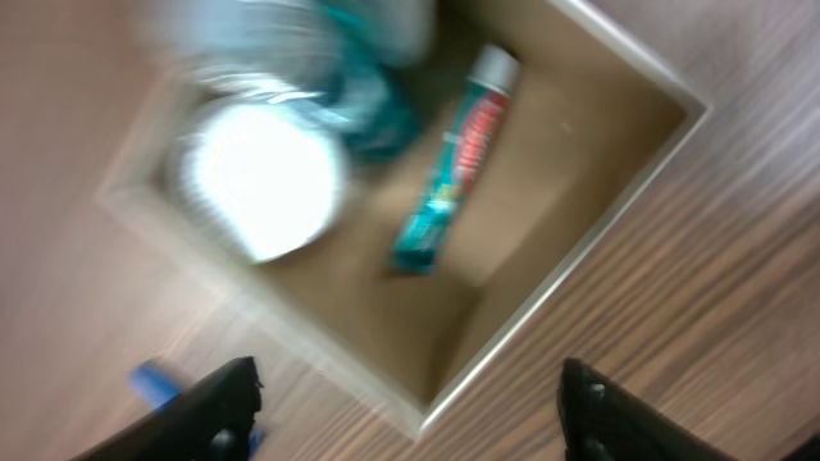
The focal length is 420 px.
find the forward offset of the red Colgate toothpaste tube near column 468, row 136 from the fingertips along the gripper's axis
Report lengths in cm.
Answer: Approximately 18.2 centimeters.
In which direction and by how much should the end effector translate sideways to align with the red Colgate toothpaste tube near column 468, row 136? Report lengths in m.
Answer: Right by 0.036 meters.
